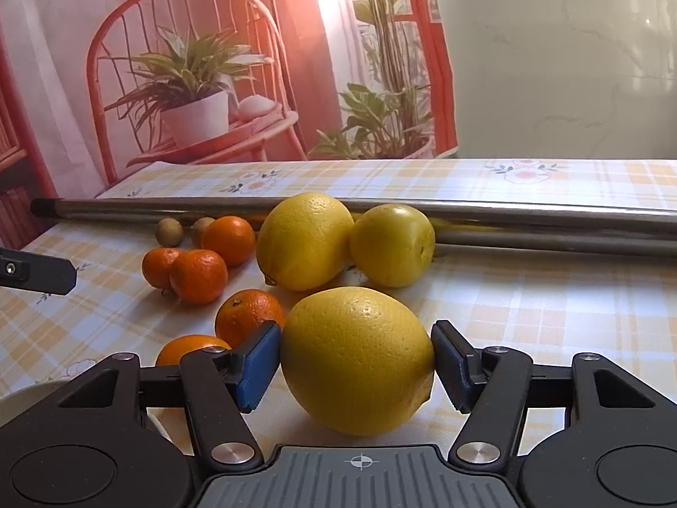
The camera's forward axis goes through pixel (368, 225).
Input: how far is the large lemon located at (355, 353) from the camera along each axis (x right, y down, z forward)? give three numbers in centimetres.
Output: (0.0, 3.4, 11.6)
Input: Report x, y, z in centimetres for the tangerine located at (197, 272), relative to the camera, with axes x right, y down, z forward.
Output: (-10.0, 2.4, 25.0)
